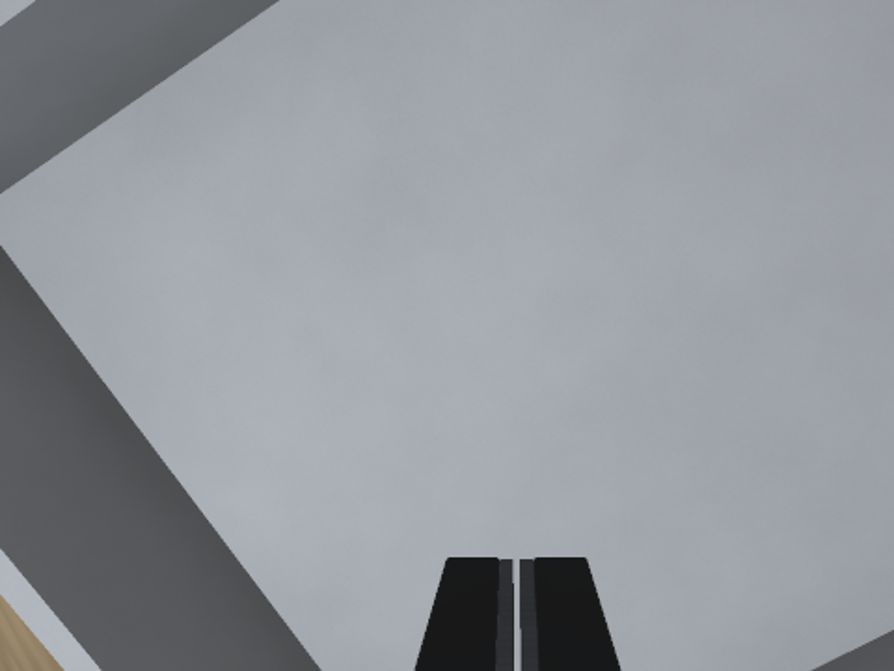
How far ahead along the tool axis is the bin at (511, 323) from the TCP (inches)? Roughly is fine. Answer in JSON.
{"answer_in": 5}
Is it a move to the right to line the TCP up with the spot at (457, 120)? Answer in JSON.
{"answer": false}
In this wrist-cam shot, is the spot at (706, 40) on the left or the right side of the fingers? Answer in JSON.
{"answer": "right"}
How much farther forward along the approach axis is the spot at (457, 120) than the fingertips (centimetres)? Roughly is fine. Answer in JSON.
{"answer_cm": 12}
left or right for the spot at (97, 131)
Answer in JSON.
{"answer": "left"}
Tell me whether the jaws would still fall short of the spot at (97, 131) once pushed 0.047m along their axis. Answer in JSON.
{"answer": true}
